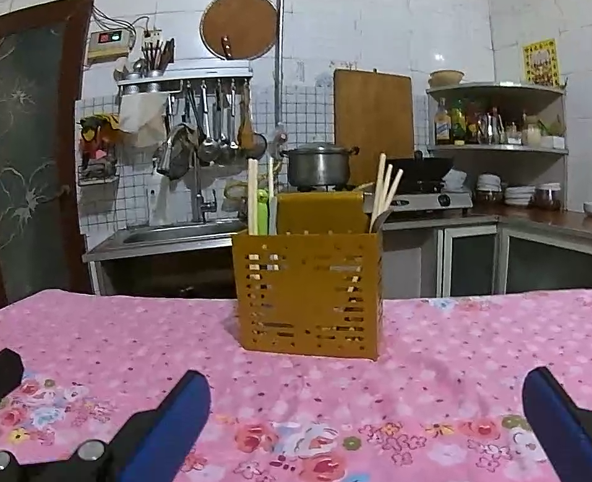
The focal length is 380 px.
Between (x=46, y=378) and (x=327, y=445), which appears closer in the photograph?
(x=327, y=445)

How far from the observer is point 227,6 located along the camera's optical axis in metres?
1.514

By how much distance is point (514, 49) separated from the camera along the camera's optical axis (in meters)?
1.758

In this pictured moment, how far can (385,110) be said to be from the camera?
1789 mm

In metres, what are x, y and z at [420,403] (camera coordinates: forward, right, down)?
(0.279, 0.099, 0.133)

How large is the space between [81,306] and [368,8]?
1882 millimetres

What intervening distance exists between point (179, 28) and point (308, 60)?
25.11 inches

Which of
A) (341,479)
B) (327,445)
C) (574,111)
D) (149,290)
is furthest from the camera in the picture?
(574,111)

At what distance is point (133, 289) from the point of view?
45.32 inches

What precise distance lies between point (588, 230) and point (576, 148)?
789mm

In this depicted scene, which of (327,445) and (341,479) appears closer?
(341,479)

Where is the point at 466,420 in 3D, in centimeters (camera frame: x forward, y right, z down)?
(24.6, 12.5, 13.8)

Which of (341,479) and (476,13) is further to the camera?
(476,13)

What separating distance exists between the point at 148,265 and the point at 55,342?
2.399ft

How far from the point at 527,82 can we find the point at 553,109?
0.272 m

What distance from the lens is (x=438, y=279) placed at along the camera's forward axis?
1358mm

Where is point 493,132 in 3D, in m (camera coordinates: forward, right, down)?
(1.617, 0.935, -0.544)

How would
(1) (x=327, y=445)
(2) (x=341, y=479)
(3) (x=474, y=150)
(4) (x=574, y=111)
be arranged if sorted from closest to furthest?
(2) (x=341, y=479), (1) (x=327, y=445), (4) (x=574, y=111), (3) (x=474, y=150)

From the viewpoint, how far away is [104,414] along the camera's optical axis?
0.285m

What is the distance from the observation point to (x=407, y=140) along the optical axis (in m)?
1.842

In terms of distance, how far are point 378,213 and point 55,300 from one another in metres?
0.597

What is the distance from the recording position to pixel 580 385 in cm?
25.2

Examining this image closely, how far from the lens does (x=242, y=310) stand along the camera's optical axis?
409mm
